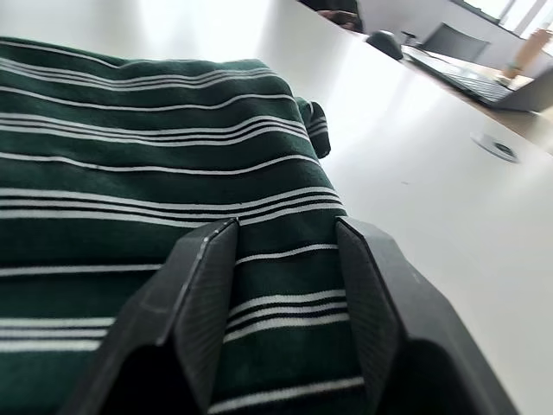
The camera sees the spot at pixel <274, 103> at a depth of 139 millimetres.
A string stretched from the spot at pixel <274, 103> to the spot at pixel <199, 239> would measure 94 millimetres.
The z-distance from the camera to the spot at pixel <227, 253> is 87 millimetres.
The real-world distance between the spot at pixel <162, 113> and the spot at pixel <232, 135> is approximately 40 millimetres.
In the depth comparison of the spot at pixel <199, 239> and the spot at pixel <232, 135>, the closer one is the spot at pixel <199, 239>.
The range from the camera to the spot at pixel <162, 113> is 137 millimetres.
Looking through the camera, the spot at pixel <194, 290> is about 60 millimetres away.
Taking depth into account, the spot at pixel <202, 170> and the spot at pixel <194, 290> are 73 millimetres apart.
